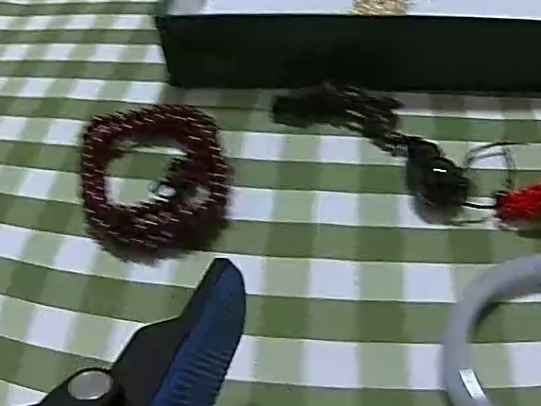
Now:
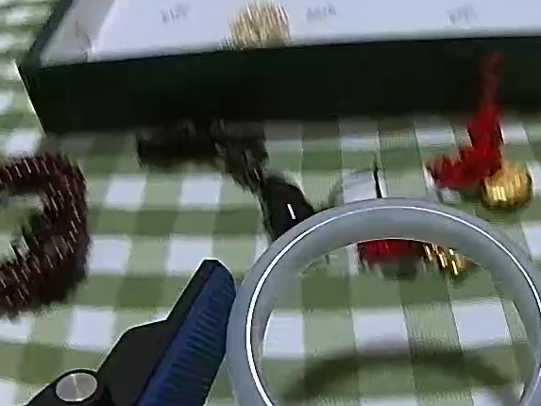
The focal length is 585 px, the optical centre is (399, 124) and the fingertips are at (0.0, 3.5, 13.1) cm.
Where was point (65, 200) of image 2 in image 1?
[203, 149]
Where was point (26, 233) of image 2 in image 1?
[163, 179]
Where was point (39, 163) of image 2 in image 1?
[171, 112]
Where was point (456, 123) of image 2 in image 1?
out of view
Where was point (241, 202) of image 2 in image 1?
[382, 162]
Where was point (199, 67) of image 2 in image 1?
[326, 34]
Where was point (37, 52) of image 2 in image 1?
[165, 4]
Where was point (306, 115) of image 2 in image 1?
[423, 87]
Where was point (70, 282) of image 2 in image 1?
[212, 229]
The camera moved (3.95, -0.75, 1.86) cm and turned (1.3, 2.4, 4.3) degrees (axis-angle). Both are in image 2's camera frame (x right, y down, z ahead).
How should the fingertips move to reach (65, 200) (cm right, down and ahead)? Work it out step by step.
Match in image 1: (203, 149)
Lens distortion: too large to triangulate
Estimated depth ≈ 17.7 cm
Right of the camera ≈ -11.5 cm
Down from the camera ≈ 2.6 cm
Offset = (right, down, depth) - fingertips = (-11.5, 2.6, 17.7) - (0.0, 3.5, 13.1) = (-11.5, -0.9, 4.6) cm
Between the fingers? no
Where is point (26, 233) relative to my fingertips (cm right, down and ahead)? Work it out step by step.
Match in image 1: (163, 179)
Lens distortion: too large to triangulate
Estimated depth ≈ 16.4 cm
Right of the camera ≈ -12.5 cm
Down from the camera ≈ 3.7 cm
Offset = (right, down, depth) - fingertips = (-12.5, 3.7, 16.4) - (0.0, 3.5, 13.1) = (-12.5, 0.2, 3.3) cm
Between the fingers? no
